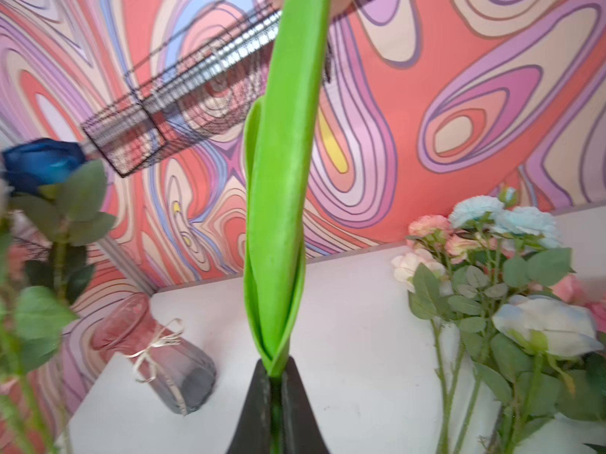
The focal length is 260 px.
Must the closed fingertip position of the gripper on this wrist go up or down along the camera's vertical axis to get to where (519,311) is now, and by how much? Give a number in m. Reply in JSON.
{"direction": "down", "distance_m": 0.039}

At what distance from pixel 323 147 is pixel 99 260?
2.456 feet

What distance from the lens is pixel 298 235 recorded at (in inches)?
2.98

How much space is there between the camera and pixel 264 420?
64 mm

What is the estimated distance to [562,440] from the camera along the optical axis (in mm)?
297

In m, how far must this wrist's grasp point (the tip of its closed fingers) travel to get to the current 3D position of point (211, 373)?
0.459

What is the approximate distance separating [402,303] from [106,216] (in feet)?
1.503

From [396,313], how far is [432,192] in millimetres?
241

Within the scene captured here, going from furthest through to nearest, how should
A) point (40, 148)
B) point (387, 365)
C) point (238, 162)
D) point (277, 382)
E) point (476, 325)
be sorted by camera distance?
point (238, 162) > point (387, 365) > point (476, 325) > point (40, 148) > point (277, 382)

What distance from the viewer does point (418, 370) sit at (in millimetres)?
383

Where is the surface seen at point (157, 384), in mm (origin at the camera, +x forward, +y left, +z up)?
(401, 245, -249)

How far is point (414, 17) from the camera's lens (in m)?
0.403

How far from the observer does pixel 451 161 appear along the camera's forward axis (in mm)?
509

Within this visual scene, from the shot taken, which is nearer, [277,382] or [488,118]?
[277,382]

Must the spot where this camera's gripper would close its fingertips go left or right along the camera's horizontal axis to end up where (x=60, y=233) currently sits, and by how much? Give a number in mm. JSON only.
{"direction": "left", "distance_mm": 198}

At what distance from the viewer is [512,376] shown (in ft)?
1.023

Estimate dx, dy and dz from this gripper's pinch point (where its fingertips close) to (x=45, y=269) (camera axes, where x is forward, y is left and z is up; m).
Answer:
(0.094, 0.202, 0.017)

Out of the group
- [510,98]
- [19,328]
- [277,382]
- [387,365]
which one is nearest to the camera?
[277,382]

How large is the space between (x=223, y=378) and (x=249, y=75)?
544mm

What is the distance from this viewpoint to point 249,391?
74 millimetres

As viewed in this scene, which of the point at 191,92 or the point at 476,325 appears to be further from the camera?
the point at 191,92

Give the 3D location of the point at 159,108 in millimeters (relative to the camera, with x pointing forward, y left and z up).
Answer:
(471, 284, 221)

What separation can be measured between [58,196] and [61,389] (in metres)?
0.700

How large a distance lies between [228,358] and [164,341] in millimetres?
164

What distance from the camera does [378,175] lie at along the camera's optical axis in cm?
54.3

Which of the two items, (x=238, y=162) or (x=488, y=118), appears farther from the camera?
(x=238, y=162)

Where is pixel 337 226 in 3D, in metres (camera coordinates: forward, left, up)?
(0.621, -0.078, 0.001)
